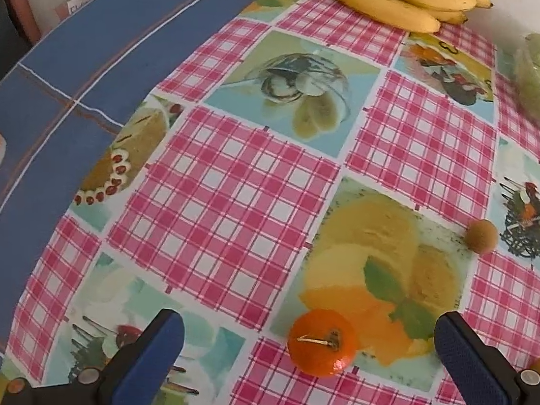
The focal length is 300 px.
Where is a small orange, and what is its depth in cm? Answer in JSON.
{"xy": [321, 341], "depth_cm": 14.0}
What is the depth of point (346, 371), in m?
0.17
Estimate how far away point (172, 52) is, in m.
0.24
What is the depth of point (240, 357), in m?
0.16
